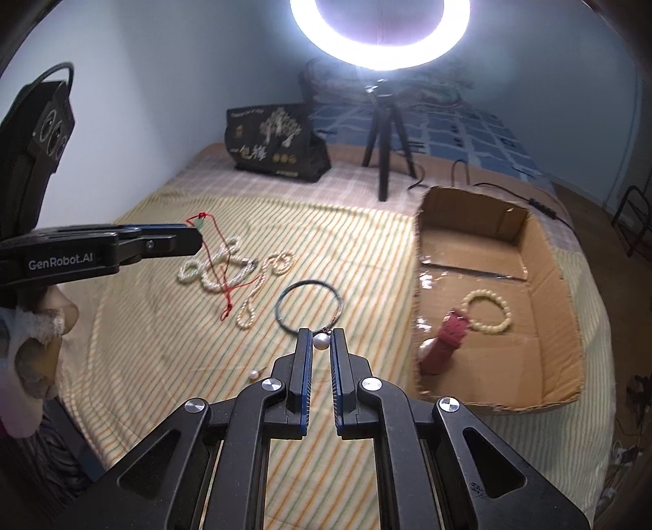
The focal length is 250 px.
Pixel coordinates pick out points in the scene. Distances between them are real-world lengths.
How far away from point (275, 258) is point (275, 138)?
0.259m

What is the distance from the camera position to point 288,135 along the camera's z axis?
1.343ft

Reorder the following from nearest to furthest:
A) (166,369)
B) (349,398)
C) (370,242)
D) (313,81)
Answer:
(349,398)
(166,369)
(370,242)
(313,81)

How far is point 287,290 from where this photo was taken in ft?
0.926

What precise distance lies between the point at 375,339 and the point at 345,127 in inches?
27.12

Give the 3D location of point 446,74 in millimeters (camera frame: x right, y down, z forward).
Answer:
(511, -802, 693)

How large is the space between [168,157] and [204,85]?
254 mm

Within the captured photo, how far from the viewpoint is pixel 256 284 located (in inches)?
11.45

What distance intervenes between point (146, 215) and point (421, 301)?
0.549m

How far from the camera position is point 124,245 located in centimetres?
9.1

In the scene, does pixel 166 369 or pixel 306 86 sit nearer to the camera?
pixel 166 369

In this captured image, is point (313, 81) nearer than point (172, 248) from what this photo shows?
No

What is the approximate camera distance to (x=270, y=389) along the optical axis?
0.249 ft

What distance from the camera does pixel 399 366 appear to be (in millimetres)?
212

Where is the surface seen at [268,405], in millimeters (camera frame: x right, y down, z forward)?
(-17, 44, 72)

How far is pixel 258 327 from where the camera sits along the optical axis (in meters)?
0.255

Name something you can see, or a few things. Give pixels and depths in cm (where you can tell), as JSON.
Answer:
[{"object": "red watch strap", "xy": [448, 336], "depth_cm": 16.2}, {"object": "cardboard box", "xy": [495, 301], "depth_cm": 23.7}, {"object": "pearl earring", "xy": [321, 342], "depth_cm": 11.8}, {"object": "dark bangle", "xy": [307, 303]}]

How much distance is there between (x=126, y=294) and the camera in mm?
303
